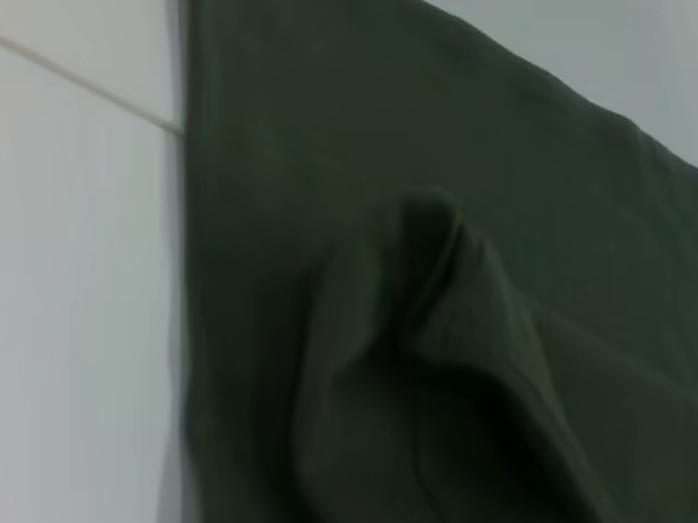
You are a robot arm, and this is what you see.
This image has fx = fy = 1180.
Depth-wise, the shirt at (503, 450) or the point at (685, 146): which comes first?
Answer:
The shirt at (503, 450) is closer to the camera.
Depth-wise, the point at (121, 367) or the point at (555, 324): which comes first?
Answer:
The point at (121, 367) is closer to the camera.
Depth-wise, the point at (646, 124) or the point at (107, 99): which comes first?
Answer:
The point at (107, 99) is closer to the camera.
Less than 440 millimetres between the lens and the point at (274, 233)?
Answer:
yes
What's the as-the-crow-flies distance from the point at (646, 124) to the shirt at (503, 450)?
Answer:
288 millimetres
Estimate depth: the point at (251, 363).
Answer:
It's about 292 millimetres away.
